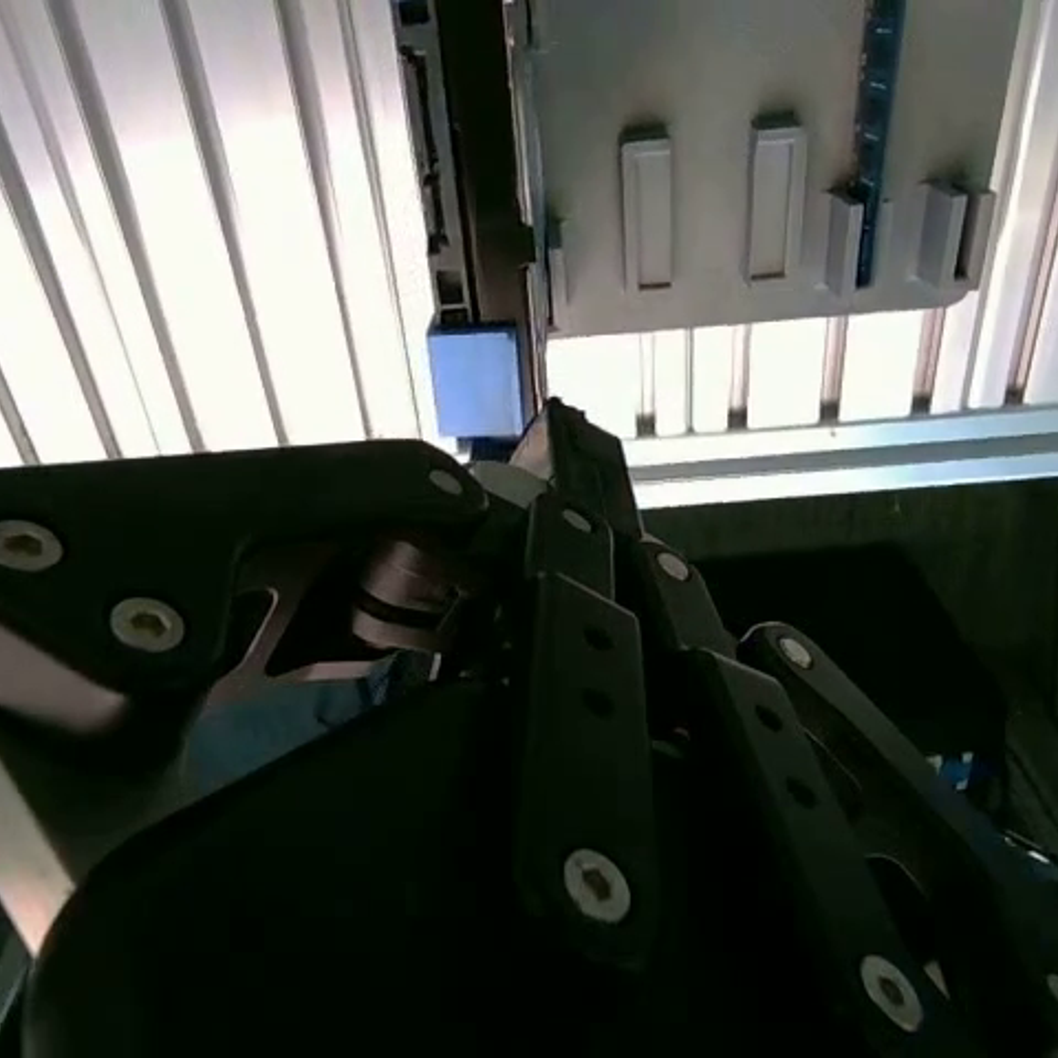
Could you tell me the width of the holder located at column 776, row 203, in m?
about 0.019 m
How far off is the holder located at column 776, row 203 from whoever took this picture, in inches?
about 12.4 in
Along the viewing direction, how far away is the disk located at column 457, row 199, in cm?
about 18.5 cm
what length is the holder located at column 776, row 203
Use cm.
about 5.5 cm
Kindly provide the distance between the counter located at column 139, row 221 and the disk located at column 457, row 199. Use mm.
about 208 mm
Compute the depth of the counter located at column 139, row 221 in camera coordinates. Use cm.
about 33.8 cm
